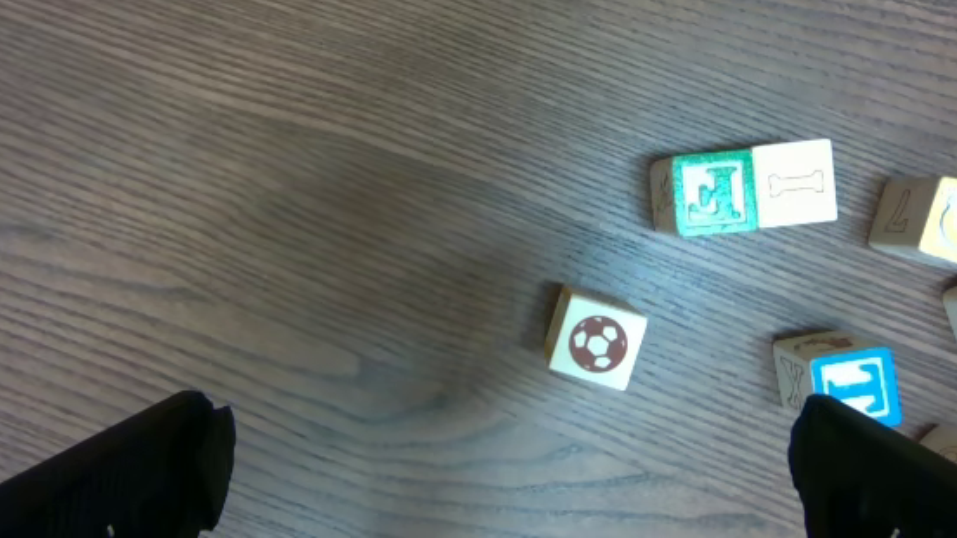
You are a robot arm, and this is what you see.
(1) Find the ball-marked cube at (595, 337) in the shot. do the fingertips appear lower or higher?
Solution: The fingertips are lower in the shot.
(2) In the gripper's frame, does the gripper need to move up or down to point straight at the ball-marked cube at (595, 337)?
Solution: The gripper should go down.
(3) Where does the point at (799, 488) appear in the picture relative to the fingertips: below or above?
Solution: The point at (799, 488) appears below the fingertips in the picture.
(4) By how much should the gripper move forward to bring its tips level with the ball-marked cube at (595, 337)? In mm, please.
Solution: Looks like 101 mm.
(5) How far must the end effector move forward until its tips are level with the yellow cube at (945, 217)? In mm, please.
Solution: 118 mm along the approach axis.
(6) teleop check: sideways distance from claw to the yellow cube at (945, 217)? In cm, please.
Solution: Best guess: 17.1 cm to the right.
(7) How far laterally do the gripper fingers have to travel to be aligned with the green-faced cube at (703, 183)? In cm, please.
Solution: Looks like 8.0 cm to the right.
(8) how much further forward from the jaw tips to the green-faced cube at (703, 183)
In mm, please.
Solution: The green-faced cube at (703, 183) is 124 mm ahead.
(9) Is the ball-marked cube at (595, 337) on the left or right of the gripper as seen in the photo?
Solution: Right, I think.
